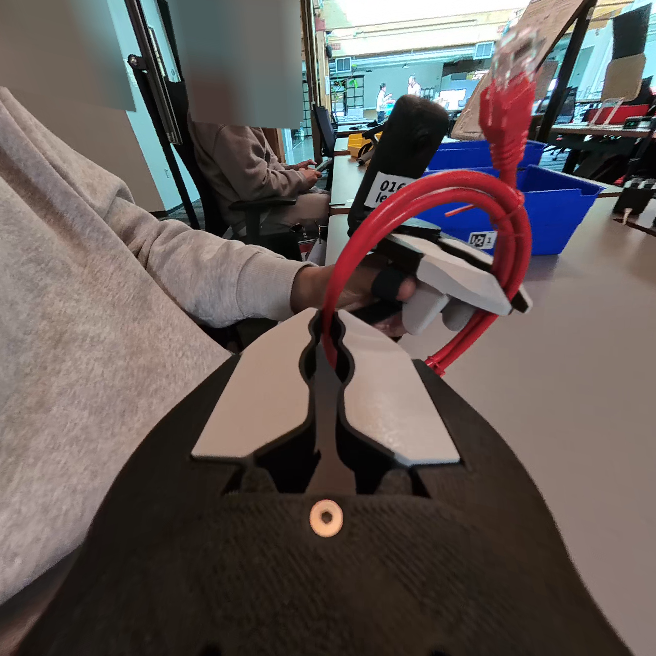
Depth reading at pixel (106,290)?
a: 13.4 cm
b: 25.3 cm
b

distance from camera to pixel (560,82)?
a: 117.0 cm
b: 48.9 cm
c: 31.6 cm
d: 75.7 cm
a

What is the distance between the camera and pixel (603,144)?
a: 283.0 cm
b: 192.2 cm
c: 416.8 cm
d: 130.5 cm
b

